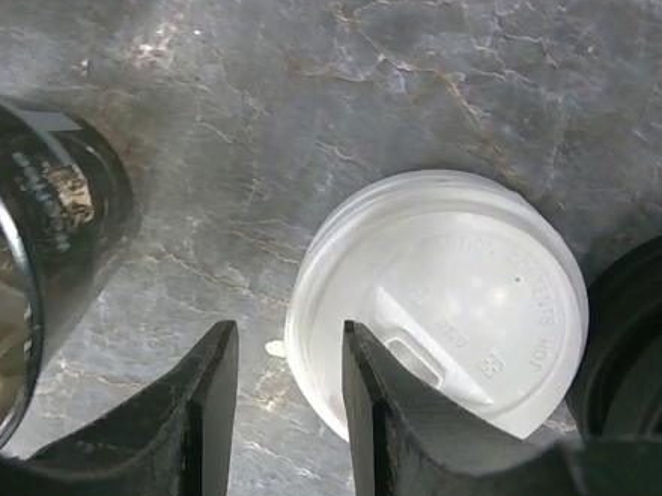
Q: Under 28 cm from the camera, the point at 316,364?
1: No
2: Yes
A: 2
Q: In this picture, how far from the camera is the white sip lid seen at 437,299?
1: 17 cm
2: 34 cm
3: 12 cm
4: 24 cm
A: 1
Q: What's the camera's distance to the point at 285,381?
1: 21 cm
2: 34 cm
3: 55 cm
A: 1
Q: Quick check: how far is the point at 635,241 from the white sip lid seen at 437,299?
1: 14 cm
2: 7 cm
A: 2
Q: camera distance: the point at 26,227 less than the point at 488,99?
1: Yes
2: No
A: 1
